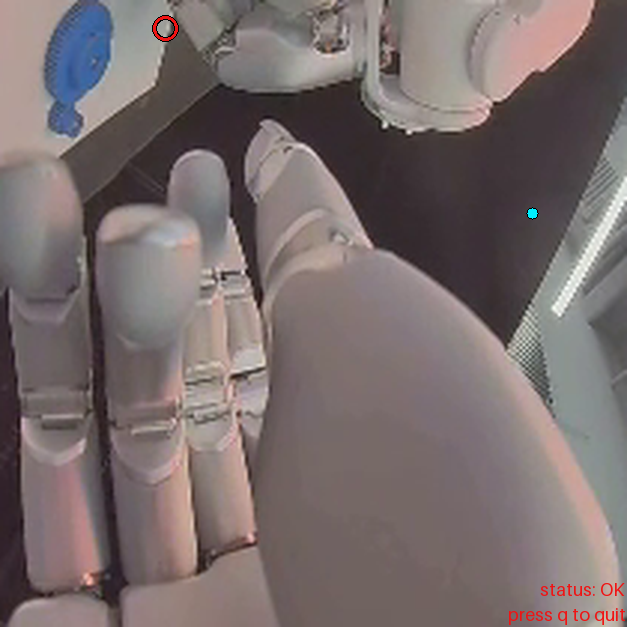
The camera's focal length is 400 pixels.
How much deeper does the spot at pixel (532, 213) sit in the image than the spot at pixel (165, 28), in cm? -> Around 83.6 cm.
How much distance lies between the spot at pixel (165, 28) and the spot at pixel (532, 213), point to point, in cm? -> Around 120.4 cm.
